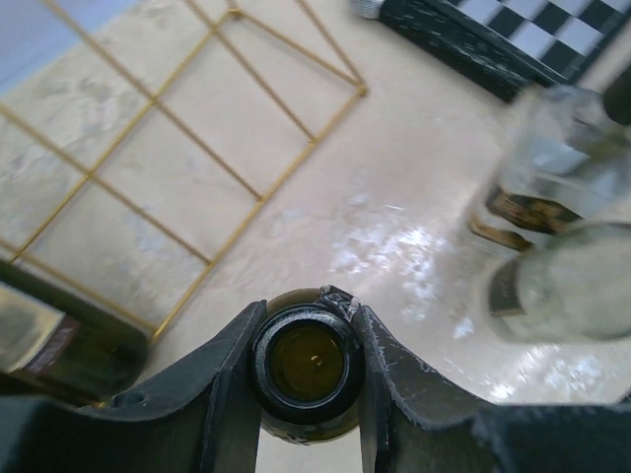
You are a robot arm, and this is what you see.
<question>Would the point at x=85, y=79 be more than 30 cm from the camera in this shot?</question>
<answer>yes</answer>
<question>Say whether the point at x=216, y=92 is located less than 100 cm from the camera that shot this.</question>
<answer>yes</answer>
<question>What depth does the camera see the point at x=466, y=121 at?</question>
<answer>Approximately 46.3 cm.</answer>
<question>Camera-to-point at x=625, y=153 range?</question>
<answer>Close to 22.5 cm.</answer>
